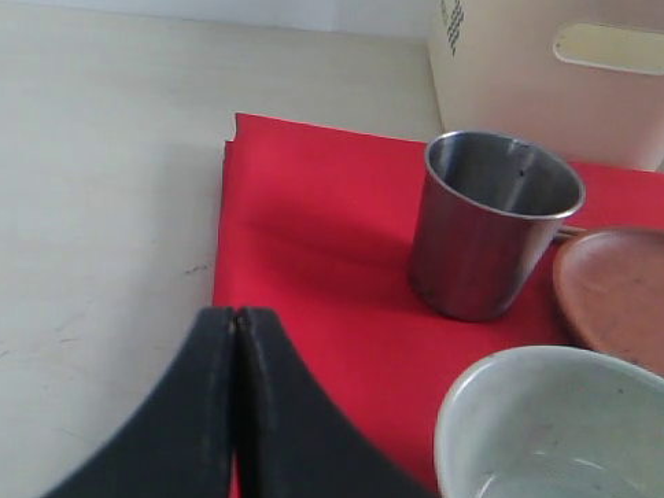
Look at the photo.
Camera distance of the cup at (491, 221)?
~12.4 in

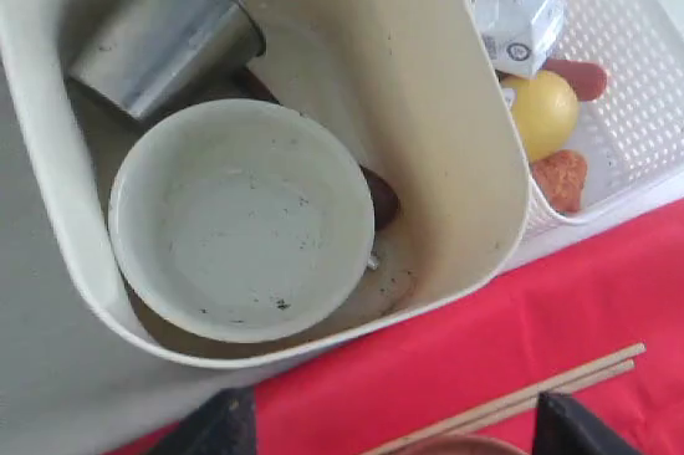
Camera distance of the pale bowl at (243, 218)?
~14.0 in

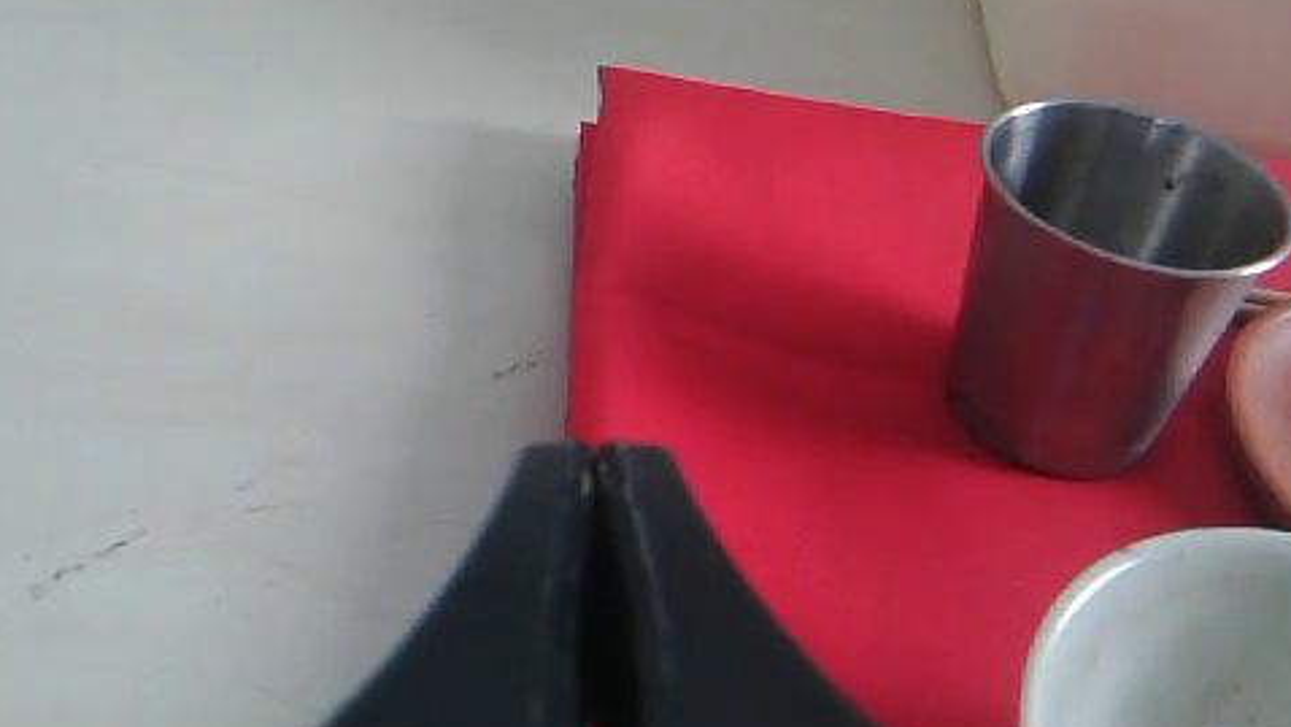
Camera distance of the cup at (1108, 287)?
~12.4 in

